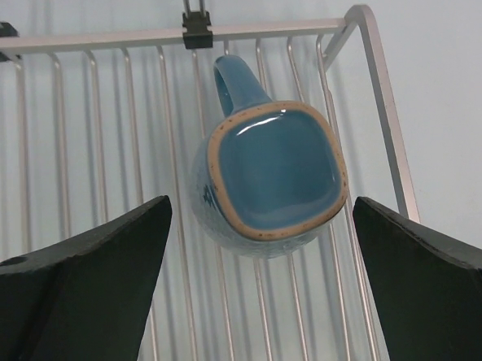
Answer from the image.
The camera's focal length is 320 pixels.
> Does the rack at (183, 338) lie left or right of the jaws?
Left.
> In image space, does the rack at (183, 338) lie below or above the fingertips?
Below.
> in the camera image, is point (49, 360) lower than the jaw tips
Yes.
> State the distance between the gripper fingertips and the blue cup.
Approx. 3 centimeters.
